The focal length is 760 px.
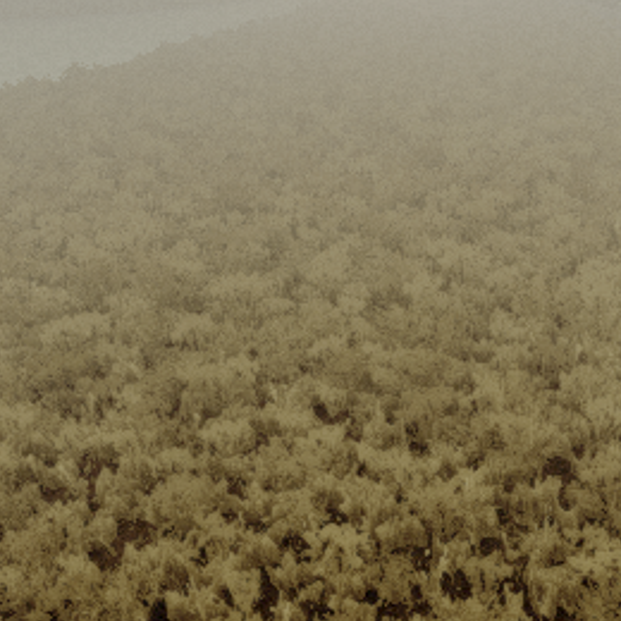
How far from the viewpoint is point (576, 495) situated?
6.60m

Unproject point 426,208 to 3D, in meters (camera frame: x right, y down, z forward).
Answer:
(2.13, -1.78, 13.43)

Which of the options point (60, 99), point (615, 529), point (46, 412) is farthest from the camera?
point (60, 99)

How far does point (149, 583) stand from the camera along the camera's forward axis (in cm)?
643

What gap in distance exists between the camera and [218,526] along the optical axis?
21.8 feet

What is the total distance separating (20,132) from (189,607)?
17923mm

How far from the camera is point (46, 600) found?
636 centimetres

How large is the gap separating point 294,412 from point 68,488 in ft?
7.54

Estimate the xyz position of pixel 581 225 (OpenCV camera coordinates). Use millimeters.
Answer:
(4708, -1457, 12612)

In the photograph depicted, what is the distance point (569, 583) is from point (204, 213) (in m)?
10.2

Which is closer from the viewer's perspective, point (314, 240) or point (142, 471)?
point (142, 471)

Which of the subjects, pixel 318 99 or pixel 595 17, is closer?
pixel 318 99

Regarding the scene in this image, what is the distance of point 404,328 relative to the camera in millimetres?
9330

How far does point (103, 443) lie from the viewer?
27.5 feet

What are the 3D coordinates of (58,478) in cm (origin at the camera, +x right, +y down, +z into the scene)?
(-240, 168, 806)

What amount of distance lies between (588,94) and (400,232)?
11.8m

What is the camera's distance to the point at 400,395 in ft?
27.9

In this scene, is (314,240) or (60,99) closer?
(314,240)

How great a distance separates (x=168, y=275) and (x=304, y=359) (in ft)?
9.14

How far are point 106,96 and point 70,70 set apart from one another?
580 cm

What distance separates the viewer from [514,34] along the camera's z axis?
32.8 metres

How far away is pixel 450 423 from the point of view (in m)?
7.45

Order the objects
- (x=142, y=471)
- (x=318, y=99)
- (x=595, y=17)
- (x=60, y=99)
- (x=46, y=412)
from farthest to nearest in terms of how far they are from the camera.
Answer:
(x=595, y=17), (x=60, y=99), (x=318, y=99), (x=46, y=412), (x=142, y=471)
